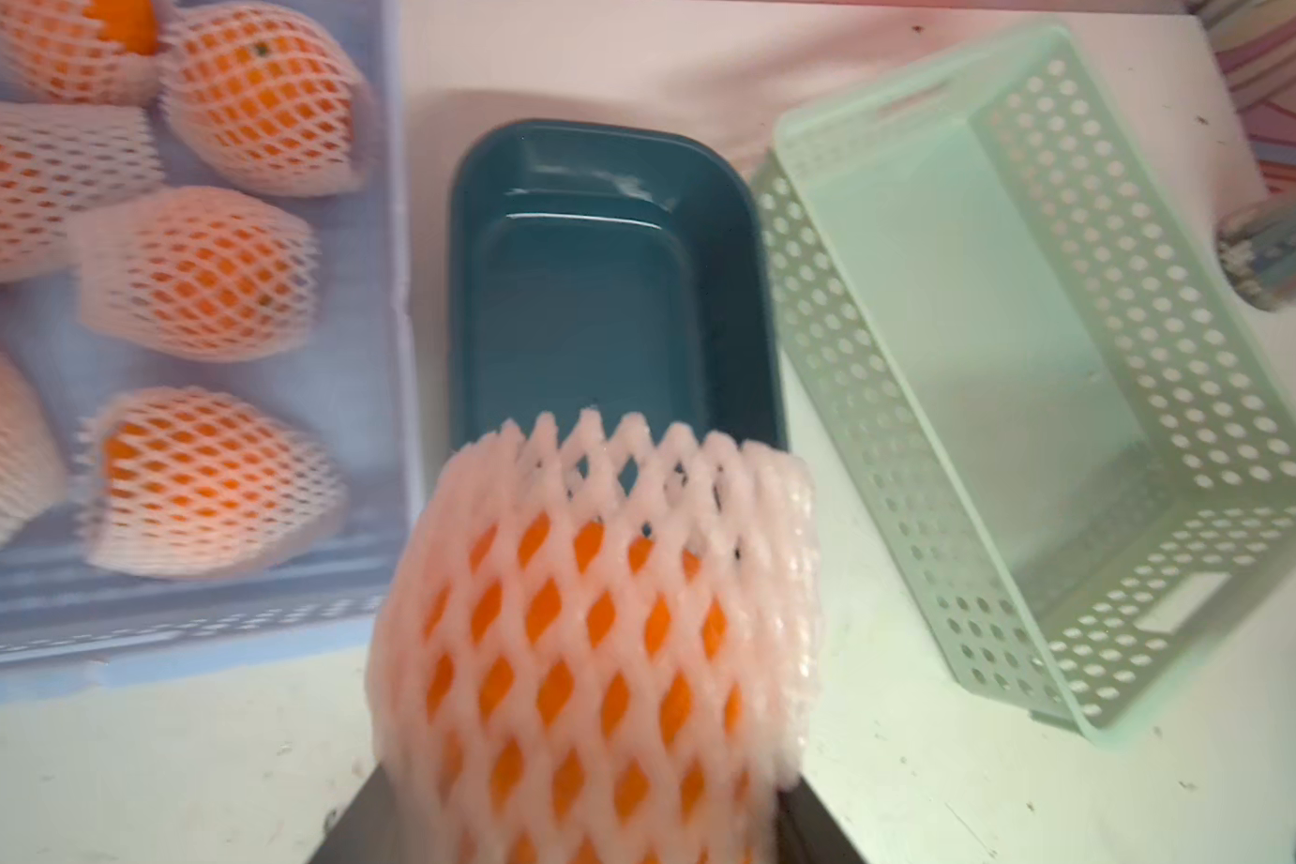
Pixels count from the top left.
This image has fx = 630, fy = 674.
(1) How wide is the mint perforated basket at 1086,466, so I know how far to open the claw? Use a full sentence.
Solution: The breadth of the mint perforated basket at 1086,466 is about 26.5 cm.
(2) From this vantage point, how far off is the mint perforated basket at 1086,466? Use a full sentence.
Solution: The camera's distance to the mint perforated basket at 1086,466 comes out to 43.7 cm.
